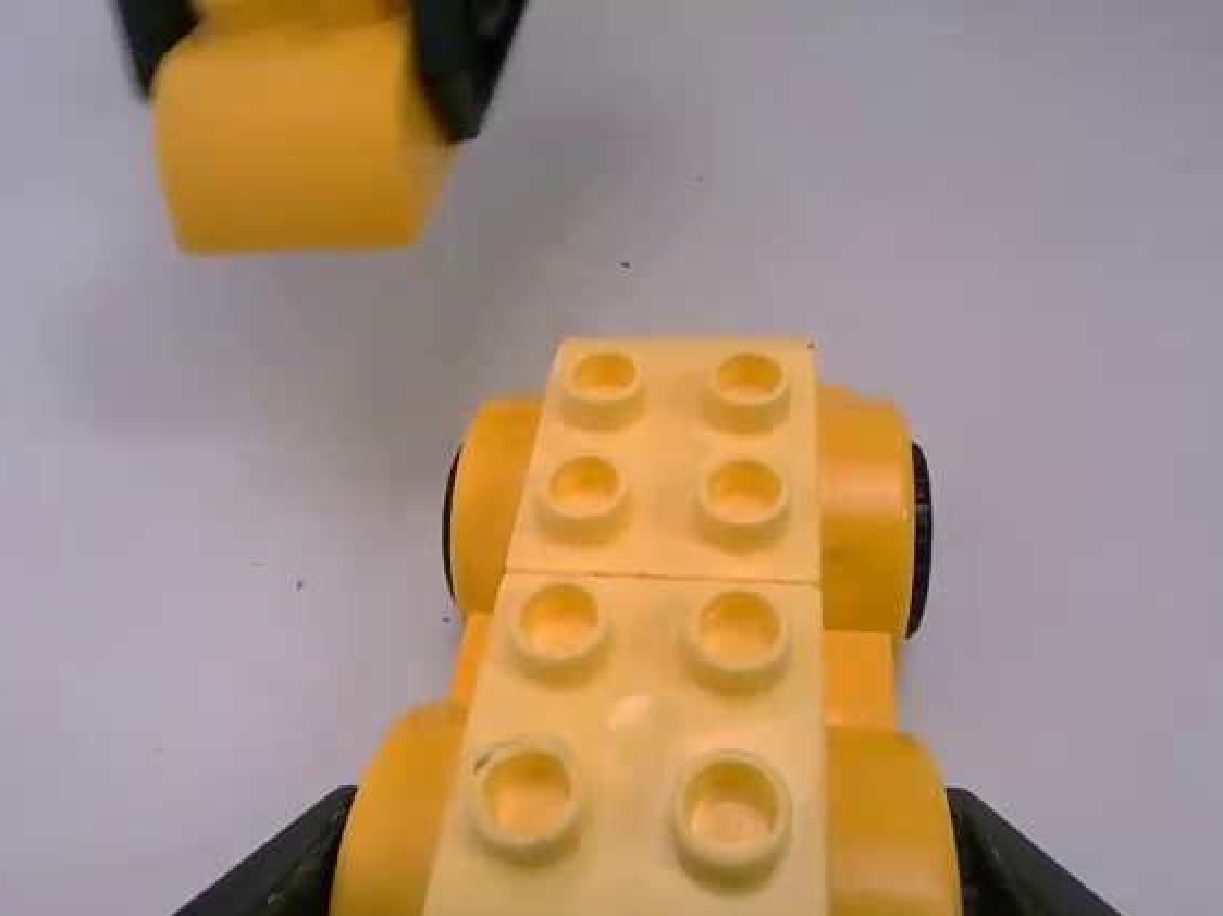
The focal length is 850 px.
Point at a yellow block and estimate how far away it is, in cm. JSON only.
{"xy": [299, 140], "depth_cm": 10.0}
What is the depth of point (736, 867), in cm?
6.6
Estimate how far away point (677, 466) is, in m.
0.09
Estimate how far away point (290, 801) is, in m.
0.11
